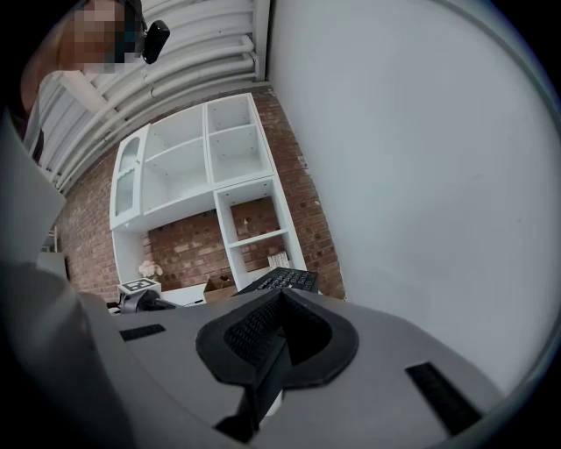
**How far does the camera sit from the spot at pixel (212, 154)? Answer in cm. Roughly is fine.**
59 centimetres

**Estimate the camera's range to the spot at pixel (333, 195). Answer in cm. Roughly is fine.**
75 centimetres

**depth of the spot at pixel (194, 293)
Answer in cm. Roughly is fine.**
69 centimetres

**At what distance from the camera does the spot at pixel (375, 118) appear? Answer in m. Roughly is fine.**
0.33 metres

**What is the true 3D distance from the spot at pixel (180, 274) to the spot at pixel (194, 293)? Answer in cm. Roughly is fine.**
17 centimetres

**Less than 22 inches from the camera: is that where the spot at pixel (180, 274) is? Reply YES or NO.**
NO

